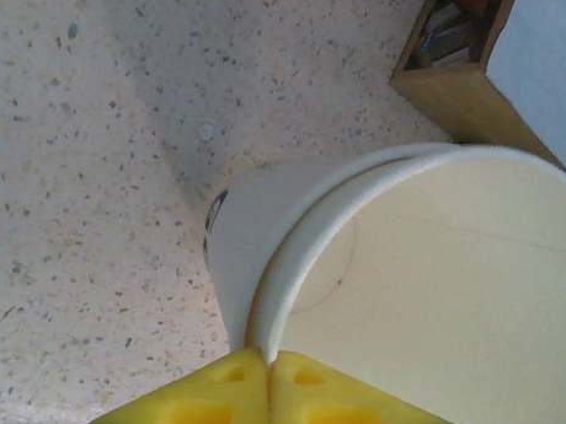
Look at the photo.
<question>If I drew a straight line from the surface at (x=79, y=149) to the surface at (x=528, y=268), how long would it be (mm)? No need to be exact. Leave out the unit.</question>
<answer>155</answer>
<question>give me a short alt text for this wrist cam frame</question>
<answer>Yellow gripper fingertips at the rim of stacked white paper cups, seen from close above.</answer>
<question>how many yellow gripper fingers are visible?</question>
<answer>two</answer>
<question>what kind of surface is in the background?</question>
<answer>a pale speckled surface, like terrazzo</answer>
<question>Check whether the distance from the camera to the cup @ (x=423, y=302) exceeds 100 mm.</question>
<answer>Yes</answer>
